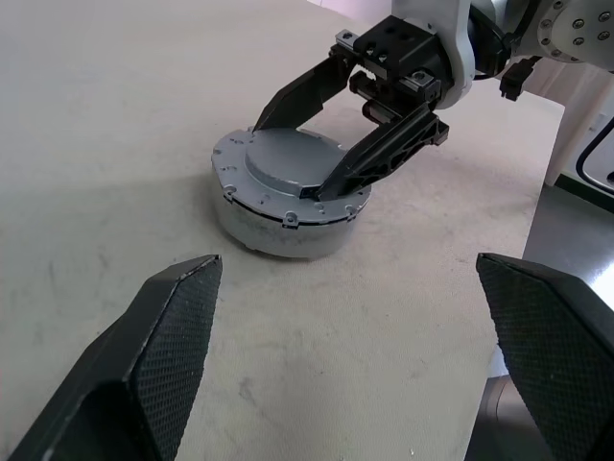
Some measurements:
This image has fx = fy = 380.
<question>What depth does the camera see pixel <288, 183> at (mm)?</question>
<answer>Roughly 197 millimetres.</answer>
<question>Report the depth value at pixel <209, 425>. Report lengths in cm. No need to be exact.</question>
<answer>Close to 16 centimetres.</answer>
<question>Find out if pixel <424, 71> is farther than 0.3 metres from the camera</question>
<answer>No.</answer>
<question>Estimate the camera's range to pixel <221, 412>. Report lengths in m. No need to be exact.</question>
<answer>It's about 0.16 metres away.</answer>
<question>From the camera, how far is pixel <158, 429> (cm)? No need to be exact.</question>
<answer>6 centimetres, roughly.</answer>
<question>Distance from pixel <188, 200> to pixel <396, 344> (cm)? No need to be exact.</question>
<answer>They're about 16 centimetres apart.</answer>
